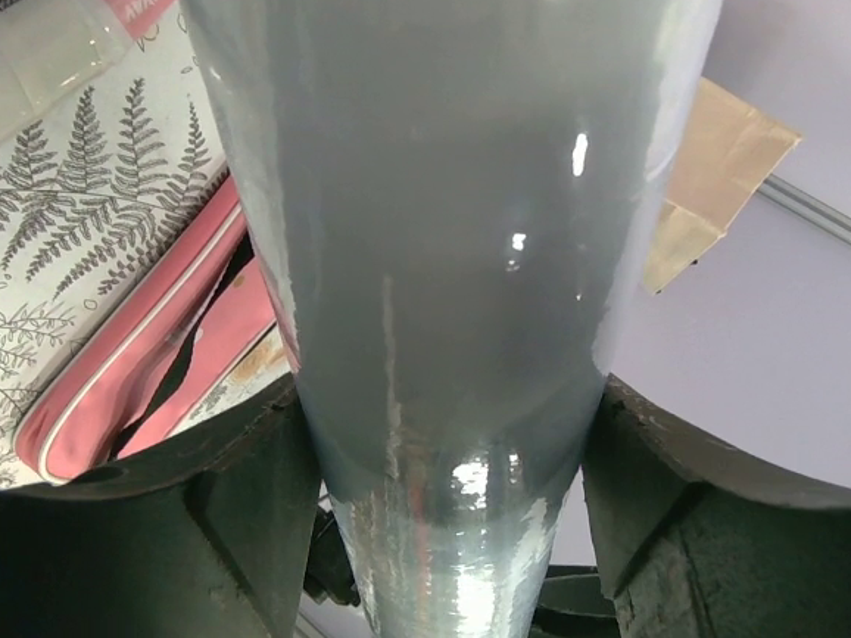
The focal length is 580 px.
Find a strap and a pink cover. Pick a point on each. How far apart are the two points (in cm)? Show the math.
Strap: at (181, 364), depth ≈ 30.0 cm
Pink cover: at (106, 386), depth ≈ 27.3 cm
Difference in the image plane ≈ 2.4 cm
Depth difference = 30.0 - 27.3 = 2.7 cm
Total distance = √(difference in the image plane² + depth difference²) = √(2.4² + 2.7²) = 3.6 cm
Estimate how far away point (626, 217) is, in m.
0.07
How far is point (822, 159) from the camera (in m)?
0.78
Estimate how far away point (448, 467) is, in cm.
9.9
